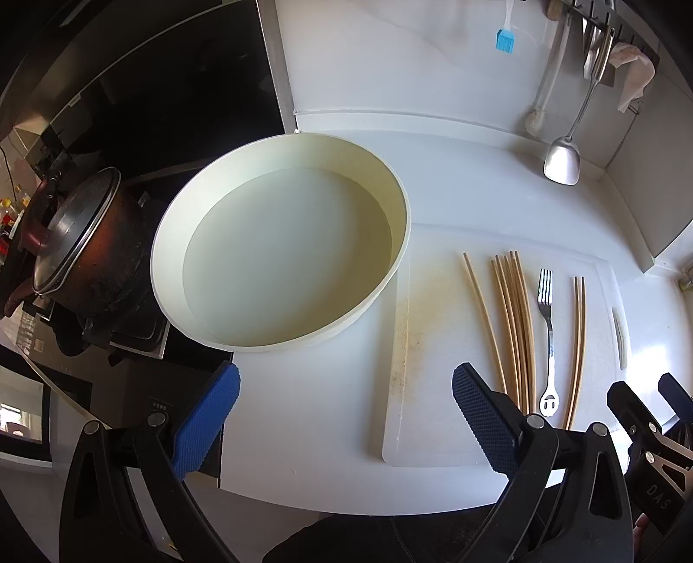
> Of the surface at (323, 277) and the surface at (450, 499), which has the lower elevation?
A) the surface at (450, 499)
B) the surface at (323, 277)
A) the surface at (450, 499)
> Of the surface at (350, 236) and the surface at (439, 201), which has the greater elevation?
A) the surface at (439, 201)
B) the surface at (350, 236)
B) the surface at (350, 236)
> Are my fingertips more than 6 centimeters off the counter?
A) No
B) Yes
B) Yes
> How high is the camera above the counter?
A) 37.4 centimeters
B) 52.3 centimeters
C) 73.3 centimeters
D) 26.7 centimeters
D) 26.7 centimeters
